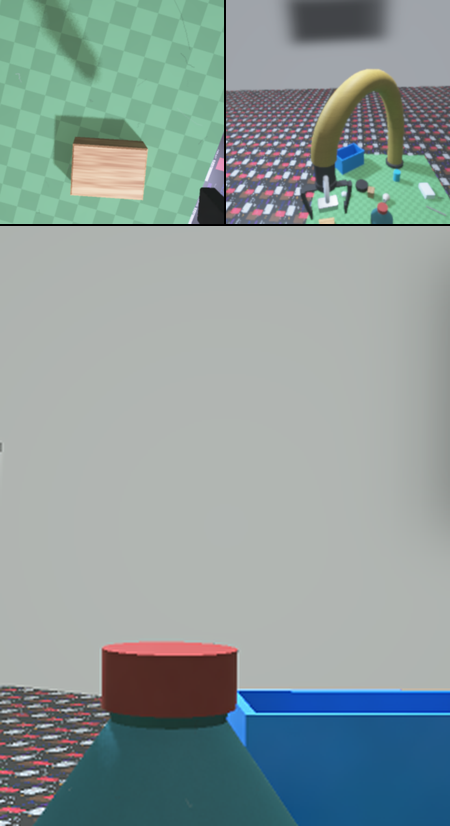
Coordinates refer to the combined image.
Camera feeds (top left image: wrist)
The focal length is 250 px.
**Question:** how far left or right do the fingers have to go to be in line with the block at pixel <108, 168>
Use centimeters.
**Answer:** 1.0 centimeters right

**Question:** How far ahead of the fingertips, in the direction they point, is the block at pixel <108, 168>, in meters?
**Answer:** approx. 0.055 meters

